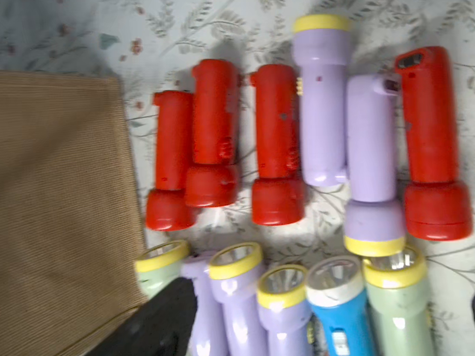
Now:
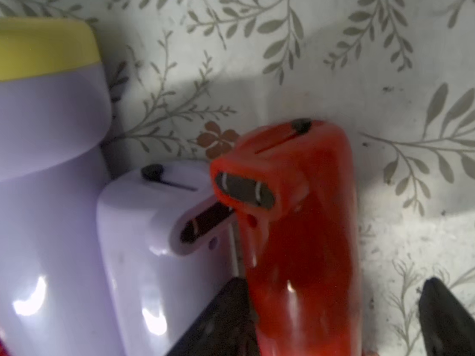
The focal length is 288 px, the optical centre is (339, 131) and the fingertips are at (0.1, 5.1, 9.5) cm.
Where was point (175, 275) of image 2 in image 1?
[382, 101]
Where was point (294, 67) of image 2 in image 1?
[422, 36]
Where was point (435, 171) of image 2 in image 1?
out of view
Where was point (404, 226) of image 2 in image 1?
out of view
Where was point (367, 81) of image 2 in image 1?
[456, 38]
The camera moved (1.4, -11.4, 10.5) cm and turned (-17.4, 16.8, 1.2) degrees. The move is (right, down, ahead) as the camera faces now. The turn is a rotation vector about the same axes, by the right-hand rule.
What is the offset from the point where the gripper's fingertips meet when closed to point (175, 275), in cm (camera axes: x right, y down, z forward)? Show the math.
Same point in image 1: (382, 101)
Lens distortion: small
With the camera's turn undone = (382, 101) rotated by (17.4, -16.8, -1.2) degrees = (295, 6)
Disparity in y = 6 - 275 = -269 px
Pixels from centre = 6 - 131 = -125 px
Depth = (focal length * move down - pixels from centre * move ahead) / disparity = (288 * (-11.4) - (-125) * 10.5) / (-269) = (-3283.2 - (-1312.5)) / (-269) = -1970.7 / (-269) = 7.3 cm
Right of the camera: about -4.2 cm
Down from the camera: about 3.4 cm
From the fingertips = (right, down, depth) - fingertips = (-4.2, 3.4, 7.3) - (0.1, 5.1, 9.5) = (-4.3, -1.7, -2.2) cm
Is that point where the fingertips would close? no
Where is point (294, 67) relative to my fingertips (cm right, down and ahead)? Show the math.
Same point in image 1: (422, 36)
Lens distortion: small, but non-square pixels can throw off triangulation
Estimated depth: about 9.5 cm
Right of the camera = (x - centre x) * depth / focal length = (294 - 339) * 9.5 / 288 = -1.5 cm
Down from the camera = (y - centre y) * depth / focal length = (67 - 131) * 9.5 / 288 = -2.1 cm
From the fingertips = (right, down, depth) - fingertips = (-1.5, -2.1, 9.5) - (0.1, 5.1, 9.5) = (-1.6, -7.2, 0.0) cm
Is that point where the fingertips would close? no
